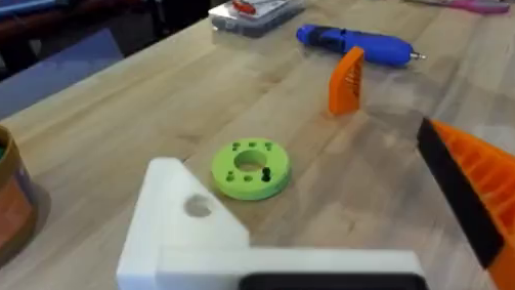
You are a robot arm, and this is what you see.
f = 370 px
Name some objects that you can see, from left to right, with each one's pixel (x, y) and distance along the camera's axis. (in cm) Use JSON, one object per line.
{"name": "green plastic ring", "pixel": [247, 169], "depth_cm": 43.5}
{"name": "orange plastic part", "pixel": [345, 82], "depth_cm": 49.1}
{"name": "blue electric screwdriver", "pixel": [378, 49], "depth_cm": 59.9}

